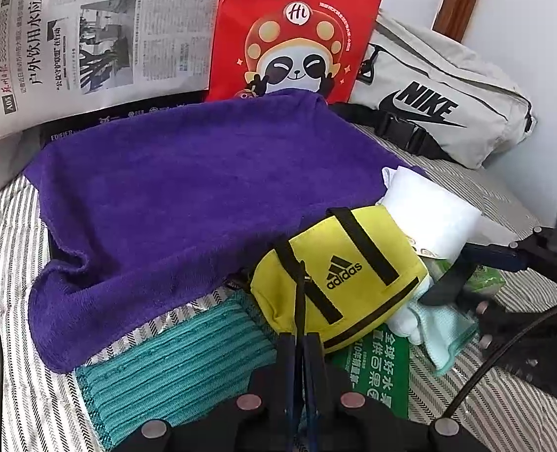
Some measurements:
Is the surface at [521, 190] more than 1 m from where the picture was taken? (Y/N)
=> N.
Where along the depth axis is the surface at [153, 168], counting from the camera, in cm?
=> 27.3 cm.
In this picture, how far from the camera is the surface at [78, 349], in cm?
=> 13.6 cm.
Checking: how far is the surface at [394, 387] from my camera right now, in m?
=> 0.153 m.
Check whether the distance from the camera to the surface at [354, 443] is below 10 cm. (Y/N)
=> Y.
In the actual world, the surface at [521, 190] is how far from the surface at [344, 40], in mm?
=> 497 mm.
